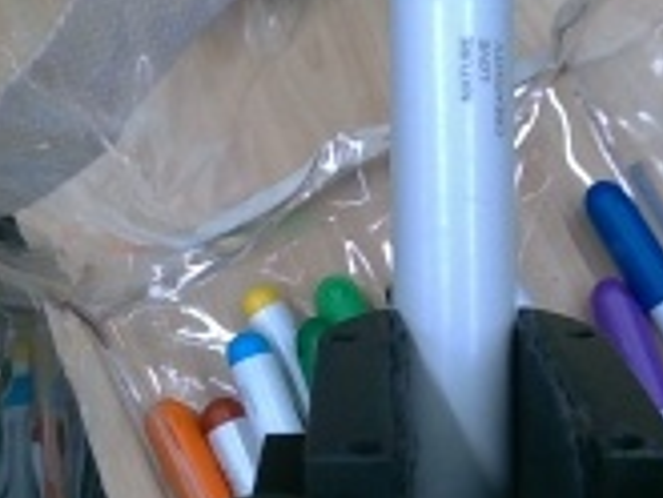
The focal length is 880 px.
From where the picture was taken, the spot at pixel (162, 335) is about 30.8 cm away.
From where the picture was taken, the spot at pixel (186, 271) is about 31.3 cm away.
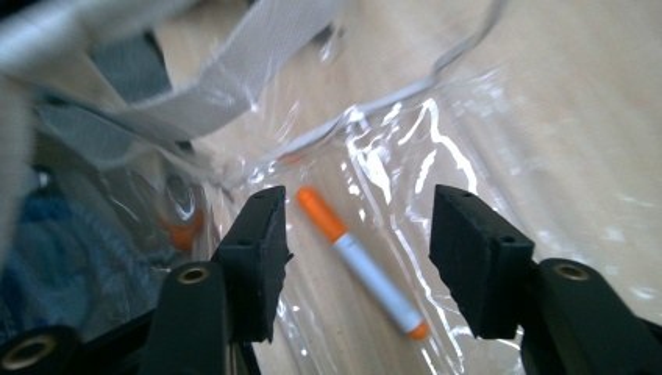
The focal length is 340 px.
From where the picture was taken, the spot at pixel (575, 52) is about 29.2 cm away.
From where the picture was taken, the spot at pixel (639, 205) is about 26.1 cm away.
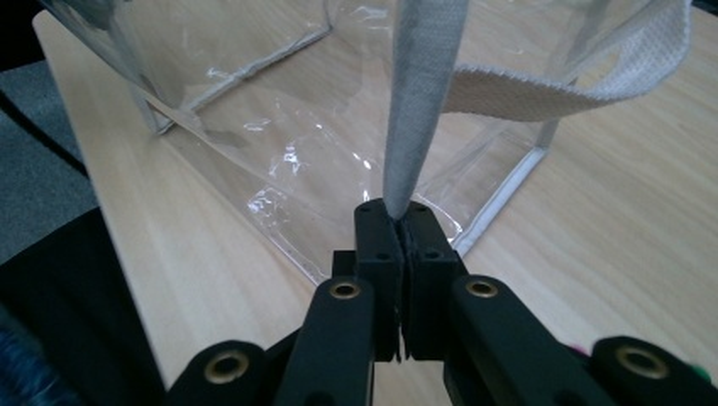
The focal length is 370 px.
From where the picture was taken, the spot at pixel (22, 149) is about 113.5 cm away.
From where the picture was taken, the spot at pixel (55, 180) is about 107.2 cm away.
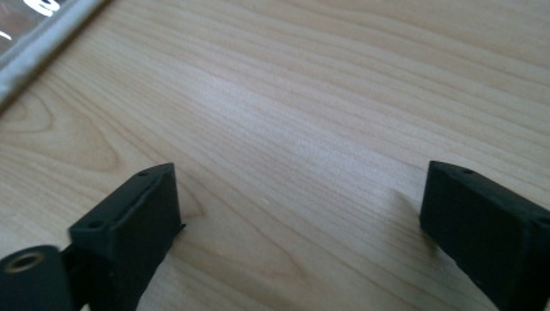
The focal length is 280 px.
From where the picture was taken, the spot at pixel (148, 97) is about 12.2 cm away.
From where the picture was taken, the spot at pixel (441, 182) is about 7.8 cm away.
